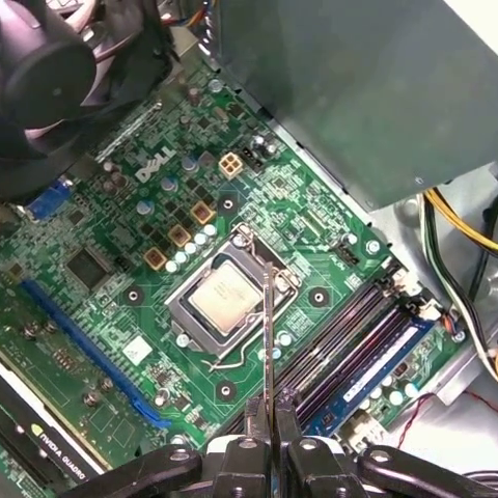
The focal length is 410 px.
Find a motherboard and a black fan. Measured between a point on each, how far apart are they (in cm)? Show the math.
Motherboard: pixel (106, 296), depth ≈ 23.4 cm
Black fan: pixel (14, 73), depth ≈ 12.3 cm
Offset in the image plane ≈ 7.9 cm
Depth offset = 23.4 − 12.3 = 11.1 cm
Total distance = √(offset in the image plane² + depth offset²) = √(7.9² + 11.1²) = 13.6 cm
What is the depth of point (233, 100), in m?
0.24
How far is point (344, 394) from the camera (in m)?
0.22
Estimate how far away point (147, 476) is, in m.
0.09
